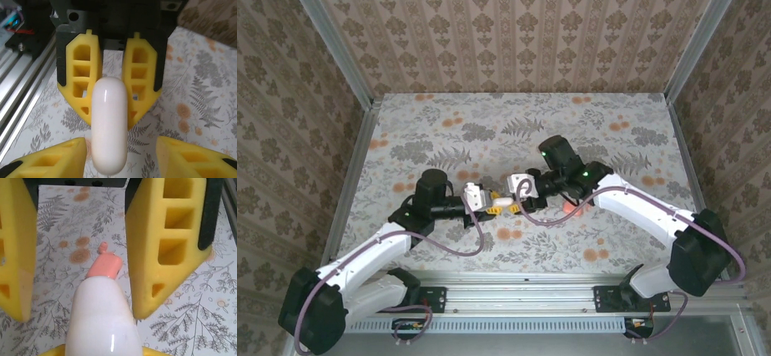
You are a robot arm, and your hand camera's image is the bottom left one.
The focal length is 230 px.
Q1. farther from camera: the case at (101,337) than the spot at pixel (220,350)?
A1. no

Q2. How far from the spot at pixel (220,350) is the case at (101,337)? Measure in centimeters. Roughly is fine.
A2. 25

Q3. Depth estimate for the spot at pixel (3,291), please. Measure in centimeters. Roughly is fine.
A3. 8

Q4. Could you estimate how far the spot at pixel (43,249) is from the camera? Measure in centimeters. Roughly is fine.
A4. 45

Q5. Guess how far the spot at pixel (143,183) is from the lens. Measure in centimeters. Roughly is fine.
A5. 9

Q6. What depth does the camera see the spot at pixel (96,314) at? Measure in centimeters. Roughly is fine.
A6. 7

